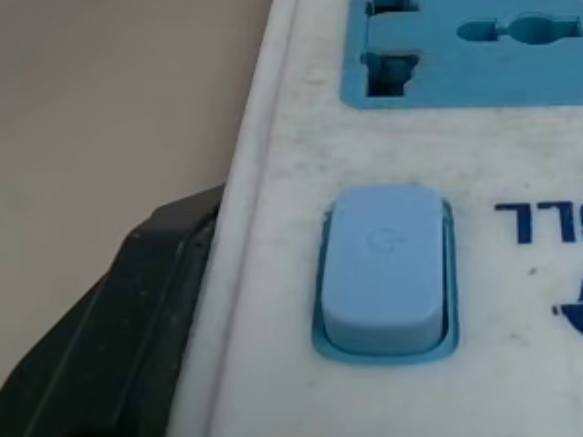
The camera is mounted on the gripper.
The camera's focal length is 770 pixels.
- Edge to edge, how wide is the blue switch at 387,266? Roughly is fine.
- 1 centimetre
